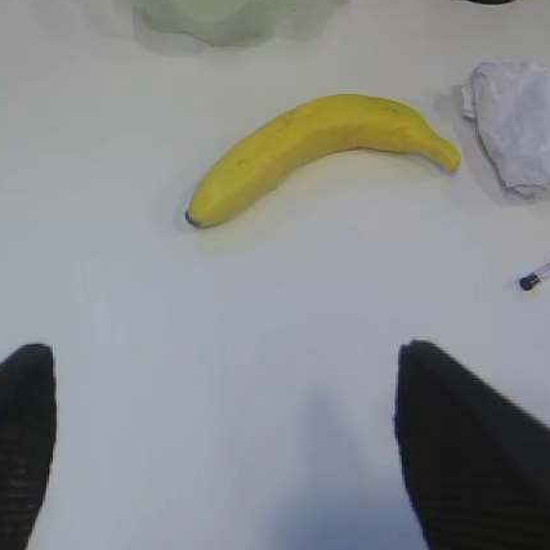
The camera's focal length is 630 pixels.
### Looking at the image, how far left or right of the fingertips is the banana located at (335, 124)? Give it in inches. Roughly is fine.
Estimate: 3 inches to the right.

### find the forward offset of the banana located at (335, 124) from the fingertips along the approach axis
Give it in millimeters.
That'd be 346 millimeters.

